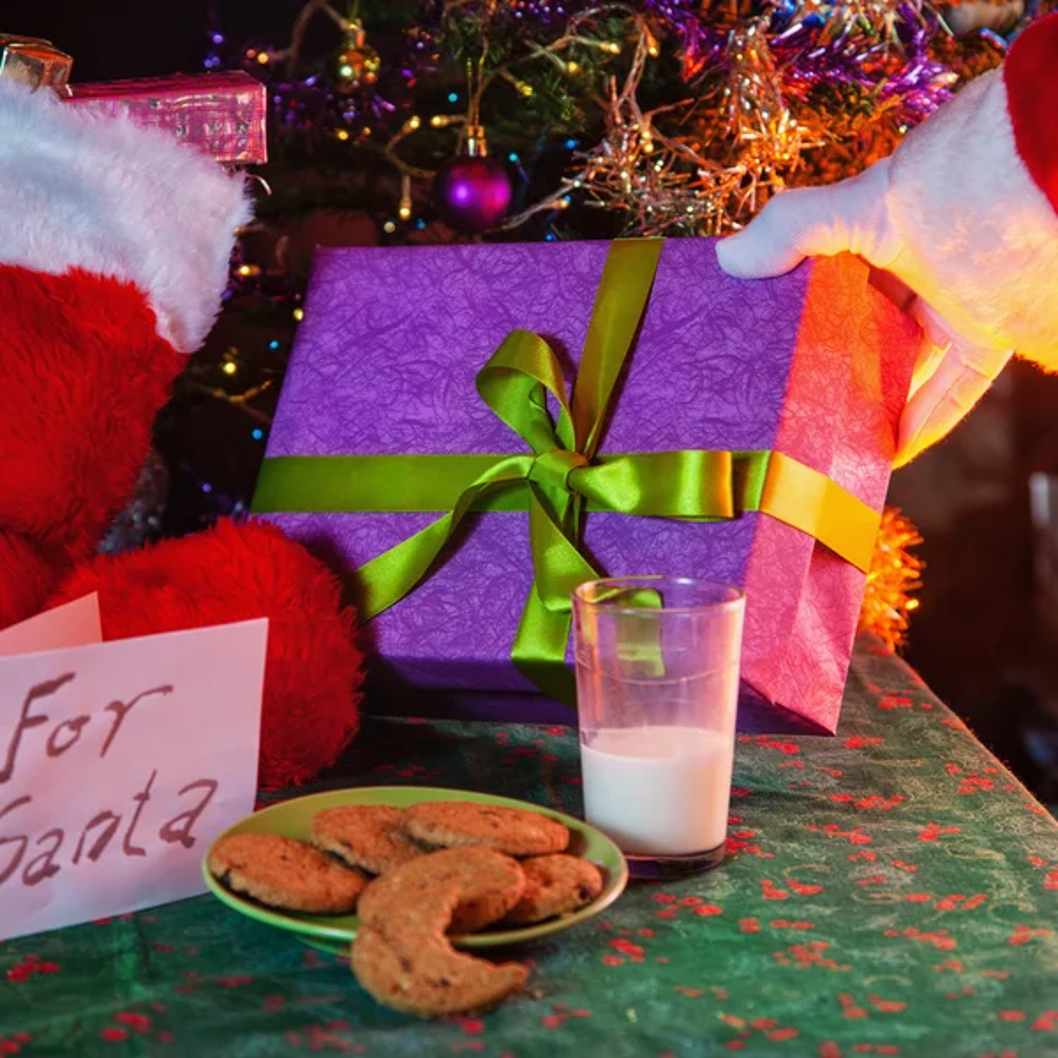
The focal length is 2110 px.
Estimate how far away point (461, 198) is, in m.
1.233
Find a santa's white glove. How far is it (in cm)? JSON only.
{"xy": [882, 251], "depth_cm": 102.5}
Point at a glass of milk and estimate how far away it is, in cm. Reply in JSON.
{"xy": [658, 715], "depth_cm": 89.0}
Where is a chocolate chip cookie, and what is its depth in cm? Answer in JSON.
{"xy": [429, 970], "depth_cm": 76.3}
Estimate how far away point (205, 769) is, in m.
0.875
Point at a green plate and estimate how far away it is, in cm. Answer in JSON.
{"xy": [401, 797], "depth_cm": 89.7}
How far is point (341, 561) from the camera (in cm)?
110.0
